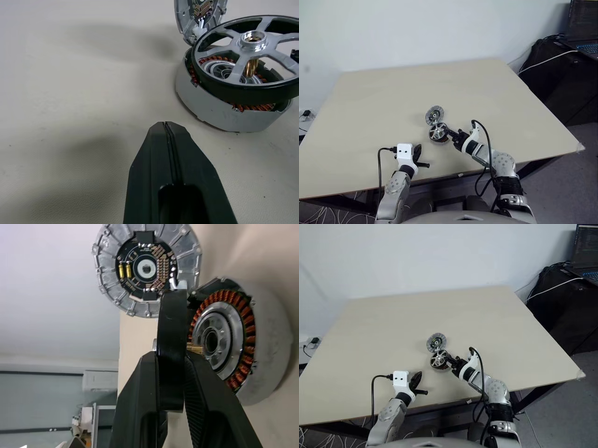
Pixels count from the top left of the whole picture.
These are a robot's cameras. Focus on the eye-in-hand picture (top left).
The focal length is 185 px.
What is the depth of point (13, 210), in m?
0.088
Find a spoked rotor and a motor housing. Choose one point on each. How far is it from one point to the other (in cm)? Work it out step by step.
Spoked rotor: pixel (247, 61), depth ≈ 11.6 cm
Motor housing: pixel (224, 110), depth ≈ 12.7 cm
Gap across the image ≈ 3.3 cm
Depth gap = 12.7 - 11.6 = 1.1 cm
Distance = √(gap across the image² + depth gap²) = √(3.3² + 1.1²) = 3.5 cm
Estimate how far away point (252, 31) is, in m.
0.120
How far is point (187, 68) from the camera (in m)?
0.147
